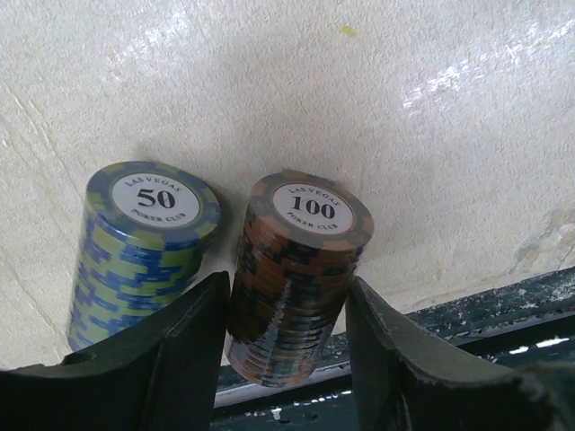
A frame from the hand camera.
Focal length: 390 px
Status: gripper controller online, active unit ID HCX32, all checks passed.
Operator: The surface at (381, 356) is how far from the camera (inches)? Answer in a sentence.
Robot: Relative to the camera, the surface at (381, 356) sits at a depth of 3.0 inches.
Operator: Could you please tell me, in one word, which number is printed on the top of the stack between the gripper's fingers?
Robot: 100
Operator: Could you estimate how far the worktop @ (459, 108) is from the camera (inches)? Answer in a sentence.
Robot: The worktop @ (459, 108) lies at roughly 4.7 inches from the camera.
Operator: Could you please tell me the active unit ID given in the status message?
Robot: HCX32
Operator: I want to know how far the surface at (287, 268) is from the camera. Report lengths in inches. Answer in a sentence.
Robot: The estimated depth of the surface at (287, 268) from the camera is 4.4 inches.
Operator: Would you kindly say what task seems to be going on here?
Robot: Gripping a stack of poker chips
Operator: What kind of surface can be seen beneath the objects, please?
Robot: A worn, whitish tabletop
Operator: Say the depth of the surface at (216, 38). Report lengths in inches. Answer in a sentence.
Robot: Relative to the camera, the surface at (216, 38) sits at a depth of 4.5 inches.
